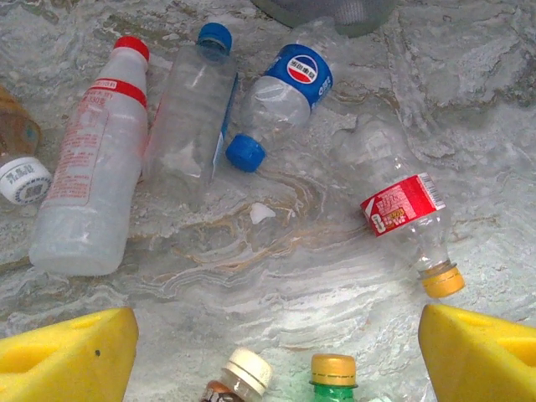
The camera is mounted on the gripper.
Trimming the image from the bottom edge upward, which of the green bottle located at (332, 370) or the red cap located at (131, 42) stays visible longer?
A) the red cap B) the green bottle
A
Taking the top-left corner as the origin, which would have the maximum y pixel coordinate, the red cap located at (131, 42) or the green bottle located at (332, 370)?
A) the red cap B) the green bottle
B
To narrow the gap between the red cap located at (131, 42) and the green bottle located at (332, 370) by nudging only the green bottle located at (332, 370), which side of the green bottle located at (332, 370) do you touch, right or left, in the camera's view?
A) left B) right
B
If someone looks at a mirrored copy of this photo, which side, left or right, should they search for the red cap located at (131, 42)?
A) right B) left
A
